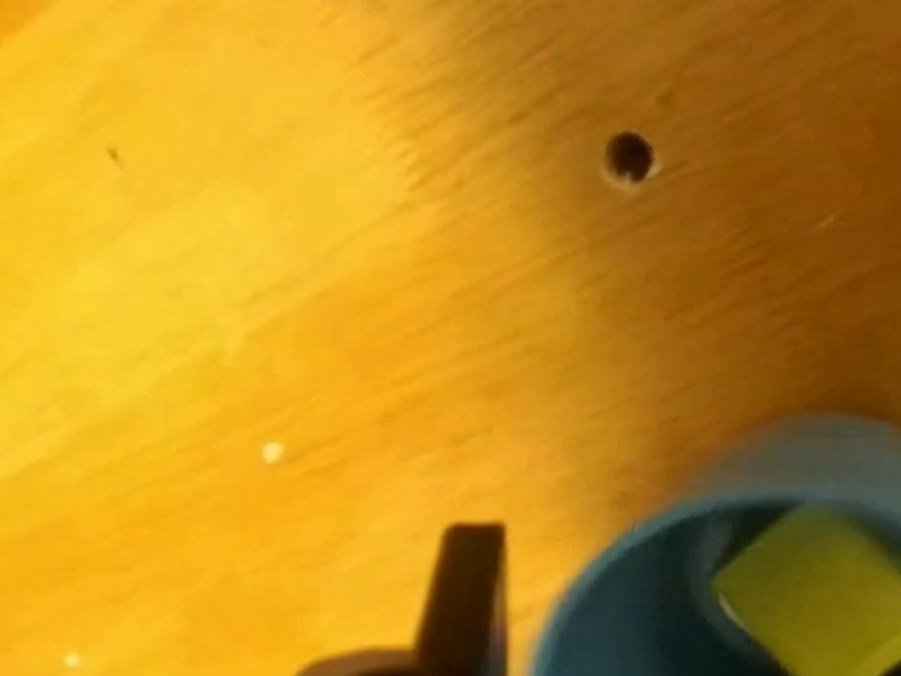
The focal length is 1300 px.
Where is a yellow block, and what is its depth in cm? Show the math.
Pixel: (830, 604)
Endpoints: (760, 532), (895, 668)
Span in the image = √((895 - 760)² + (668 - 532)²) = 192 px
Actual span ≈ 3.6 cm
Depth = focal length × actual span / span in the image = 1300 × 3.6 / 192 = 24.4 cm
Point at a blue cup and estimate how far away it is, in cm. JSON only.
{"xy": [609, 669], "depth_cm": 24.9}
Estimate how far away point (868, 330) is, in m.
0.247
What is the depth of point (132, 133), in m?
0.278
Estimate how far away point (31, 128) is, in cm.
28.5
